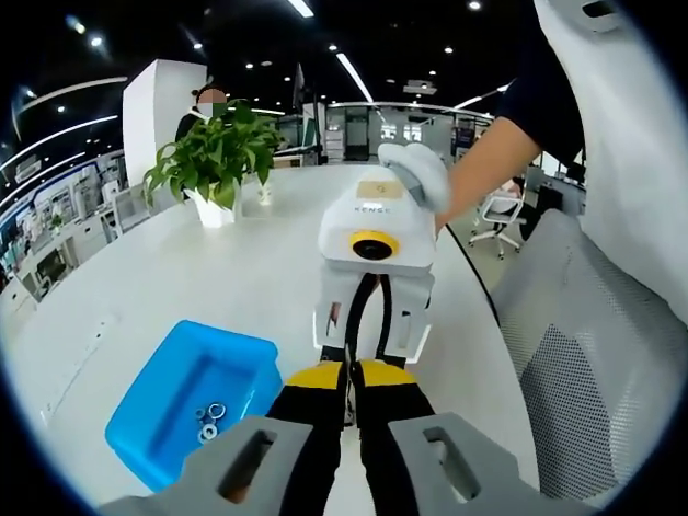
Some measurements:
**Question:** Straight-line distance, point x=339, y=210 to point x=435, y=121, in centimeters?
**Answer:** 585.6 centimeters

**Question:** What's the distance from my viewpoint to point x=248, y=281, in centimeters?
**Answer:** 35.3 centimeters

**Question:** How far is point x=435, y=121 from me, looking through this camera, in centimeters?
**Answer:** 449.6 centimeters

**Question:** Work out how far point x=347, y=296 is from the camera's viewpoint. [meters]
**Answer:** 0.169 meters

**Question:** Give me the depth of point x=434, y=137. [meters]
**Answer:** 4.672 meters

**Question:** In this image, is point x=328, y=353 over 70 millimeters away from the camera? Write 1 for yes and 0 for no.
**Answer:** 1

